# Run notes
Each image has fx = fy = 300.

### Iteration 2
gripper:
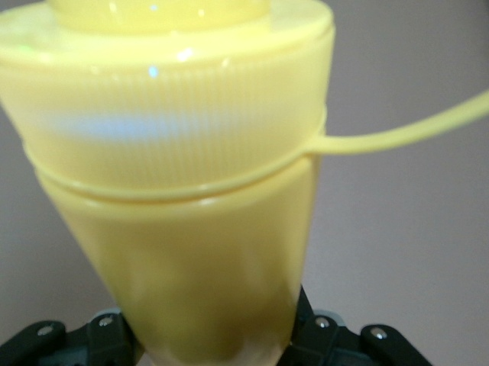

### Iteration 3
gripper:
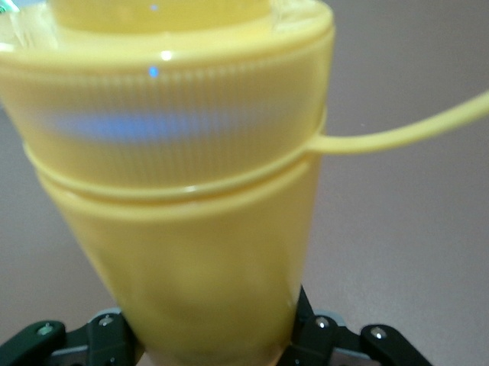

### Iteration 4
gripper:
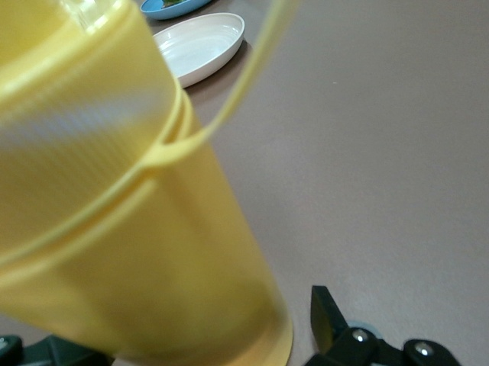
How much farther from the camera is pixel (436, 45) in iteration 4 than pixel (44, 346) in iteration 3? 177 mm.
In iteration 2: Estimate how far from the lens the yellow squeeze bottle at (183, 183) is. About 73 mm.
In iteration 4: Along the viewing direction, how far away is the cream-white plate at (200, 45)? About 441 mm.
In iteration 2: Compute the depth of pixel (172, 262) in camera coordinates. About 78 mm.
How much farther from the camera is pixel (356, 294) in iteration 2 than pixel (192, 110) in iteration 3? 273 mm.
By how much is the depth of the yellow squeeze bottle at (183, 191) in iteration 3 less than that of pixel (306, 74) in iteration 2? 203 mm.
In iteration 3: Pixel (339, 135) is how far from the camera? About 299 mm.
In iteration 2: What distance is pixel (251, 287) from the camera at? About 91 mm.
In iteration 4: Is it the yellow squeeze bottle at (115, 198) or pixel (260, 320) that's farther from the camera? Pixel (260, 320).
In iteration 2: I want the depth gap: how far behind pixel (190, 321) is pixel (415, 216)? About 272 mm.
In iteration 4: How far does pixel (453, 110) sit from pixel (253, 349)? About 218 mm.
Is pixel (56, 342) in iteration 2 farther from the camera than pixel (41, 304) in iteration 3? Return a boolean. False
